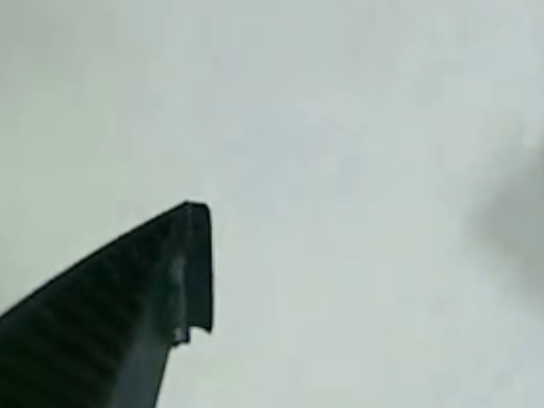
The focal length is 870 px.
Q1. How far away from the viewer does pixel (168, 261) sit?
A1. 12.2 cm.

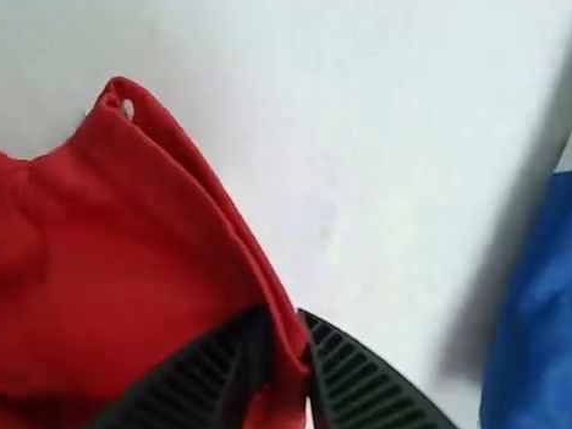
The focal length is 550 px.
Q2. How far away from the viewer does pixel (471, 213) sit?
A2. 17.7 cm.

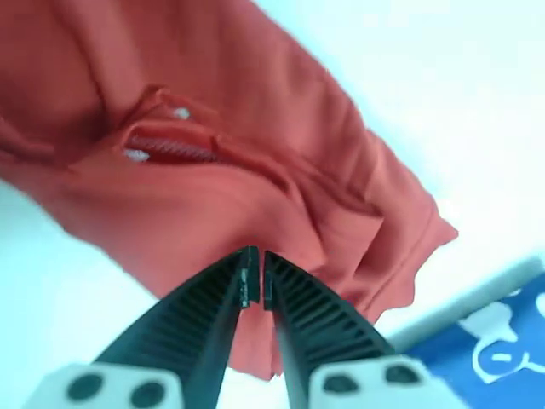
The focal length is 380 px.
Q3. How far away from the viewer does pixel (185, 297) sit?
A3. 10.3 cm.

